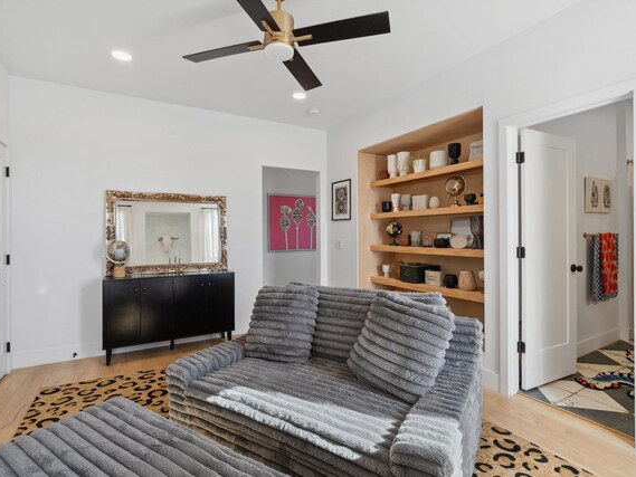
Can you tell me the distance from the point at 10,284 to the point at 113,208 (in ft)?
3.64

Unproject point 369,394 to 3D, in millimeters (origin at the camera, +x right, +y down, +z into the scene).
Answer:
(250, 766, 1734)

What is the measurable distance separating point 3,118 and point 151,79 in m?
1.31

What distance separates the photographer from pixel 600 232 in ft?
12.5

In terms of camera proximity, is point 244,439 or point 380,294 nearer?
point 244,439

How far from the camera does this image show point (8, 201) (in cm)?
319

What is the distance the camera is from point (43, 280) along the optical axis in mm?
3349

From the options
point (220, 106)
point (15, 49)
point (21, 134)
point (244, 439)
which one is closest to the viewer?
point (244, 439)

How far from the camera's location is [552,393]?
2.78 metres

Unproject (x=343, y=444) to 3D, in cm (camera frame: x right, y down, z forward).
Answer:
(10, 80, 138)

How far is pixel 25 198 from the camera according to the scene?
3290 millimetres

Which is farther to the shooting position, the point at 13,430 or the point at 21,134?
the point at 21,134

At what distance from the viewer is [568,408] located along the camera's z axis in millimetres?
2546

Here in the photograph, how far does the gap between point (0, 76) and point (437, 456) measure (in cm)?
419

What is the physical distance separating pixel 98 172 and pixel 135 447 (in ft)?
10.5

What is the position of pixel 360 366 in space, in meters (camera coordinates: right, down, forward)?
(0.23, 0.69, 1.90)

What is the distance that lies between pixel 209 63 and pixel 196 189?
1.53 m

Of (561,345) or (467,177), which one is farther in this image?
(467,177)

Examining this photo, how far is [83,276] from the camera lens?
11.6 ft

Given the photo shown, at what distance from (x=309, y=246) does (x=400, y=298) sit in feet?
14.3

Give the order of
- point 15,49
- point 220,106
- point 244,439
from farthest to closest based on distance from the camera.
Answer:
point 220,106 → point 15,49 → point 244,439

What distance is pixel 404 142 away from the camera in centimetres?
404

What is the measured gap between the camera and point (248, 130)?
447cm
